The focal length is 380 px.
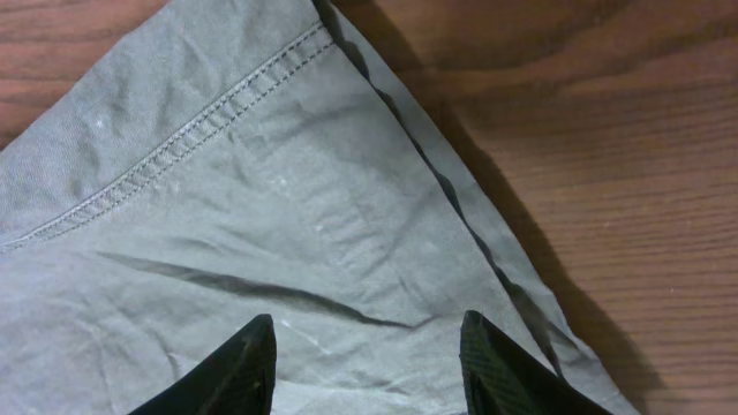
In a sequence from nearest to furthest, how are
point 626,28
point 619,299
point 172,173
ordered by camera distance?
point 626,28, point 619,299, point 172,173

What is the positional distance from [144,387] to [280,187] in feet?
0.503

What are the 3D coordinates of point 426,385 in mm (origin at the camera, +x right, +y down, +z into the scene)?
(30, 90, 188)

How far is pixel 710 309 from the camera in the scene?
157mm

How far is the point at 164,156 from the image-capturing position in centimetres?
18.5

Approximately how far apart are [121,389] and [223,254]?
11.7cm

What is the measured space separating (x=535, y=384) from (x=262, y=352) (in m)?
0.057

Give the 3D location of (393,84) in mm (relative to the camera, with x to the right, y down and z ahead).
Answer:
(12, -52, 159)

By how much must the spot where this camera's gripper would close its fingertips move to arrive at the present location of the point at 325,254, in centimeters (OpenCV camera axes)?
(-1.9, -1.1, 8.7)

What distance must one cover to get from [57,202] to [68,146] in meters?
0.033

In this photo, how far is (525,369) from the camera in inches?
2.65

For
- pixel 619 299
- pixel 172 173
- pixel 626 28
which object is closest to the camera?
pixel 626 28

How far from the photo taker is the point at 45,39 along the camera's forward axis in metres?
0.184

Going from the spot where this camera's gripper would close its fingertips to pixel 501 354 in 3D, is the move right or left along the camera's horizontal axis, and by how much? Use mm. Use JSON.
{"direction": "right", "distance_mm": 27}

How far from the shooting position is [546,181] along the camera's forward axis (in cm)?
15.8

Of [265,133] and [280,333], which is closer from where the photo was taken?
[265,133]

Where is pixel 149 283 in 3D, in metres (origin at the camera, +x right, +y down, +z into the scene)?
(-0.118, 0.042, 0.203)

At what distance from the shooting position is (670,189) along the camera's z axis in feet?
0.492

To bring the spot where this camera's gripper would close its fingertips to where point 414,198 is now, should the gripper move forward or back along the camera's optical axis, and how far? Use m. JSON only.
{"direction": "forward", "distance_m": 0.074}

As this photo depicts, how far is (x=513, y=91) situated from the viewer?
0.500 feet

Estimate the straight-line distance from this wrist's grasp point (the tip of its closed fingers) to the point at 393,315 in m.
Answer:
0.091

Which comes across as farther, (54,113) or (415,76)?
(54,113)

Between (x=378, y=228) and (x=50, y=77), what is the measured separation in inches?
7.19

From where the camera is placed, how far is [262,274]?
0.624 ft

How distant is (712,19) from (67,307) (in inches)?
13.27

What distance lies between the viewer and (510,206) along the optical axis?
6.39 inches
